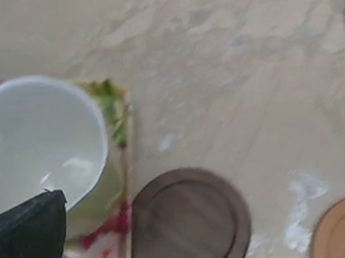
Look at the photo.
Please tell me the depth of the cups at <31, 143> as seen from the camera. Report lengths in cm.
Estimated at 33.9 centimetres.
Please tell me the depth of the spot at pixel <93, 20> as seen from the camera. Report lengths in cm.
Roughly 44.8 centimetres from the viewpoint.
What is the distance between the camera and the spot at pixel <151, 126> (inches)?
The spot at pixel <151, 126> sits about 16.2 inches away.
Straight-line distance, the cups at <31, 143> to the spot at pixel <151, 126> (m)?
Just about 0.102 metres.
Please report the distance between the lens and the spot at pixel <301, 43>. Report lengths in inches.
About 16.6 inches from the camera.
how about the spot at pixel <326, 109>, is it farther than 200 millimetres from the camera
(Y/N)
Y
